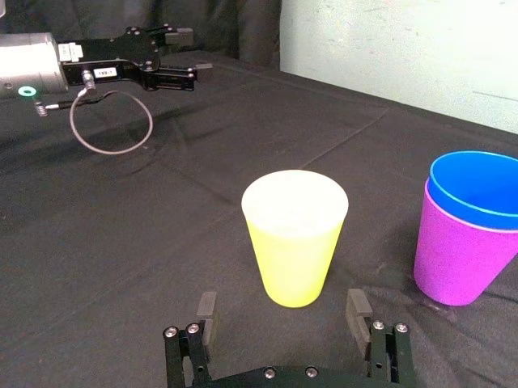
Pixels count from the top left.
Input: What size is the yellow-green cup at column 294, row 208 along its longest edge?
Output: ~9.2 cm.
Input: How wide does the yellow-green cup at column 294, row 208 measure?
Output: ~5.6 cm.
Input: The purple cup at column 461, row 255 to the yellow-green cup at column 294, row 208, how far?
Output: ~10.4 cm.
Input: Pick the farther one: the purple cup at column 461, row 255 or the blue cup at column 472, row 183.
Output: The blue cup.
